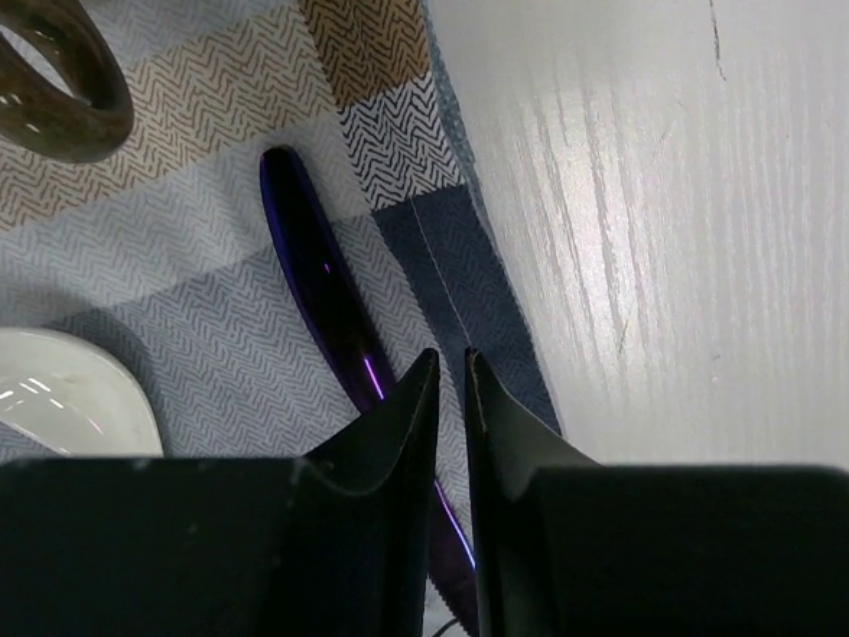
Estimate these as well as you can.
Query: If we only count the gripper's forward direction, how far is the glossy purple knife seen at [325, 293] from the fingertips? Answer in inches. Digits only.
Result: 0.6
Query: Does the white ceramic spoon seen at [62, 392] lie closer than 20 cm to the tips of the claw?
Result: yes
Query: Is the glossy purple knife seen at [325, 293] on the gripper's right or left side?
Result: left
